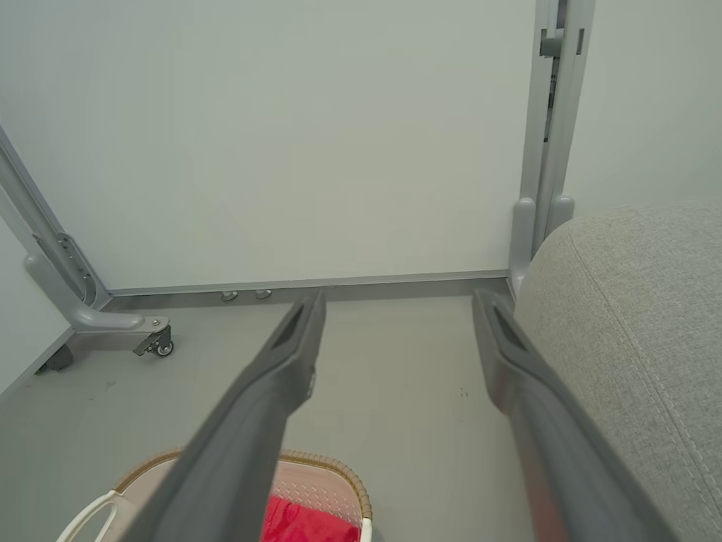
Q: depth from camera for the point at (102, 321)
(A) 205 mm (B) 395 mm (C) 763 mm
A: C
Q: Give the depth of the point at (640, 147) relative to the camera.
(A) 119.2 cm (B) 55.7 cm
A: B
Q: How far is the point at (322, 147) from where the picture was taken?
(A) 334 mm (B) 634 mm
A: B
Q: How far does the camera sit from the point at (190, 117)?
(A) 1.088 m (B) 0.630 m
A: B
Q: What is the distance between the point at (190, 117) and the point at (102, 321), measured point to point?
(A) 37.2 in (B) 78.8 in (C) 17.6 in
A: C
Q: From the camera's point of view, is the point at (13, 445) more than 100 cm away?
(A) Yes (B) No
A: B
